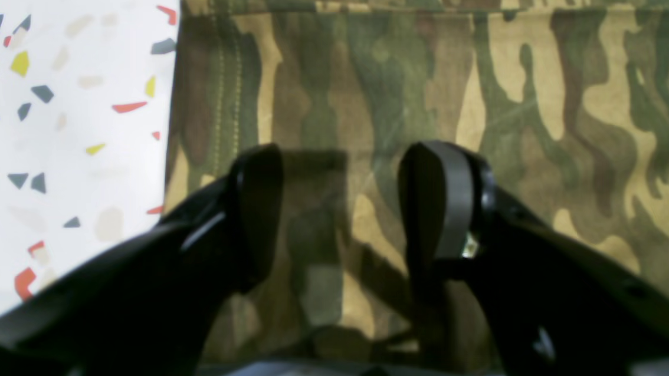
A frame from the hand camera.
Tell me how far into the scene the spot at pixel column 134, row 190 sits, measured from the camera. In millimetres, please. about 132mm
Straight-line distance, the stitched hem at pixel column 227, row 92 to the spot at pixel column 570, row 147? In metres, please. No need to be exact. about 0.14m
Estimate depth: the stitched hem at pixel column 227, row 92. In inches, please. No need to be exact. about 5in
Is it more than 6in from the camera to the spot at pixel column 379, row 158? no
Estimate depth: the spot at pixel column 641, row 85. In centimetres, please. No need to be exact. about 12cm
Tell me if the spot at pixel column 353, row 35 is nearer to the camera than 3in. no
